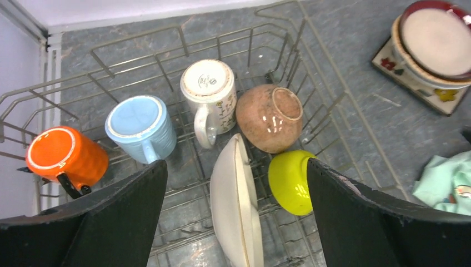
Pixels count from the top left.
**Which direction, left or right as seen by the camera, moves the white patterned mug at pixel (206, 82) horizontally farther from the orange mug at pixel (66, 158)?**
right

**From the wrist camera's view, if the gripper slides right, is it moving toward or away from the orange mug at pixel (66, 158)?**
away from

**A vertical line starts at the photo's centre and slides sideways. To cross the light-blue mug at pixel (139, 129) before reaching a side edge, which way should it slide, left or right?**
left

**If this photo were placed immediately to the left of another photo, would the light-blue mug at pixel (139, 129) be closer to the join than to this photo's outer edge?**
no

